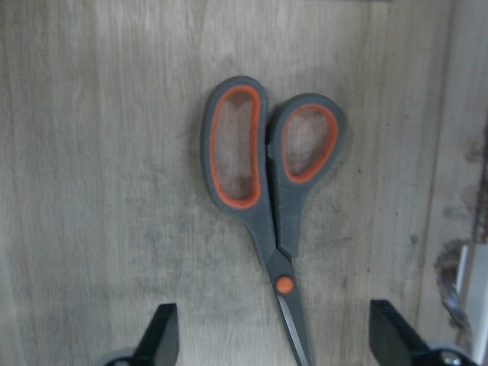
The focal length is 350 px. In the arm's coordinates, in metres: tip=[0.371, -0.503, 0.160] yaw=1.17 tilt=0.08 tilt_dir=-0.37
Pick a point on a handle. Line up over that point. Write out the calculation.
Handle: pixel (252, 209)
Spot straight below the gripper: (266, 269)
Gap right in the picture ~ -0.008 m
Gap up in the picture ~ 0.038 m
Picture right, in the arm's axes = (cos(yaw), sin(yaw)) = (cos(1.17), sin(1.17)) = (0.390, 0.921)
Picture up, in the arm's axes = (-sin(yaw), cos(yaw)) = (-0.921, 0.390)
Move = gap right * picture right + gap up * picture up = -0.008 * (0.390, 0.921) + 0.038 * (-0.921, 0.390) = (-0.038, 0.007) m
Target = tip + move = (0.371, -0.503) + (-0.038, 0.007) = (0.333, -0.496) m
Length of the move = sqrt((-0.038)**2 + 0.007**2) = 0.039 m
Lined up before the move (within 0.02 m)? 0.039 >= 0.02, so no
